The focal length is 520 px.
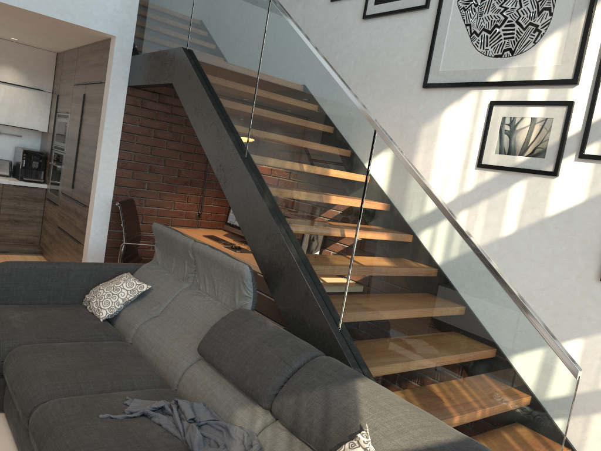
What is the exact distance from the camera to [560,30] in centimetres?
287

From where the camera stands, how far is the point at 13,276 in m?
3.23

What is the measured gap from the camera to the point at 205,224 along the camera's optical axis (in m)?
5.46

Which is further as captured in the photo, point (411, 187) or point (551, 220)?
point (551, 220)

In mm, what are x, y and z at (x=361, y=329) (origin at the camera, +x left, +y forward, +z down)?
(-273, 2316, 461)

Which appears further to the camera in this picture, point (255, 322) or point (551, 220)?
point (551, 220)

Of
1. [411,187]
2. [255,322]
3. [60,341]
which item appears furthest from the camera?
[60,341]

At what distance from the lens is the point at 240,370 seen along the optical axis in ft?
7.57

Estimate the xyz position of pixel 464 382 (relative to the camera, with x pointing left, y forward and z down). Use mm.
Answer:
(-599, 1899, 573)

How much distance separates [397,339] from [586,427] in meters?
1.29

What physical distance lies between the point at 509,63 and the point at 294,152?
143cm

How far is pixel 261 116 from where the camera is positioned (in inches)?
120

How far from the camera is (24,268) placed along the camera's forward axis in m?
3.26

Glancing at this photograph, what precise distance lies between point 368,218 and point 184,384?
47.4 inches

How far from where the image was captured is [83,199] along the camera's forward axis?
16.3 feet

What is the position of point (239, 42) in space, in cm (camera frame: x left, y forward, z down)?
(39, 331, -116)

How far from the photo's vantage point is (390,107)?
3.83 meters

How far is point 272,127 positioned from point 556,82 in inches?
62.4

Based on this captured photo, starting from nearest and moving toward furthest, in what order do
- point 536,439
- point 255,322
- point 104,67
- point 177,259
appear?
point 536,439 < point 255,322 < point 177,259 < point 104,67

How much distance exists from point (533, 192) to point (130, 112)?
3517 mm

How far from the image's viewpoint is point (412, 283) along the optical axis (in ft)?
6.93

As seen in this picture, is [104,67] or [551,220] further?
[104,67]

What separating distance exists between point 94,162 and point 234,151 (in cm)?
220
